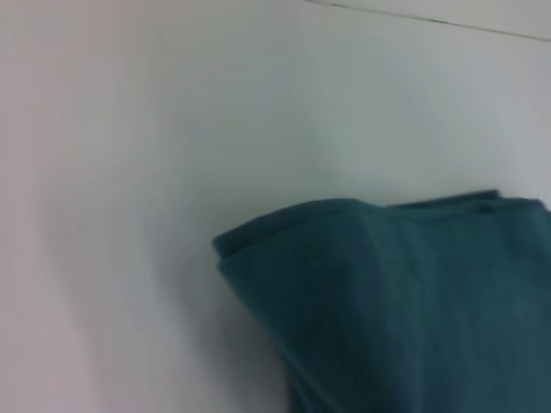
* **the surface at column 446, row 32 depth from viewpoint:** 17 in.
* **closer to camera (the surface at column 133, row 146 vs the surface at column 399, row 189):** The surface at column 133, row 146.
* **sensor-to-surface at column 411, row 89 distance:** 15 in.
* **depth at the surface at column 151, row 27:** 11 in.
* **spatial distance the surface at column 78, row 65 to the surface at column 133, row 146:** 2 in.
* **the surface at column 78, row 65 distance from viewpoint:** 10 in.
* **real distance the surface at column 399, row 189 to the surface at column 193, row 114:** 5 in.
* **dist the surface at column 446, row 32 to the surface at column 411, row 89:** 4 in.
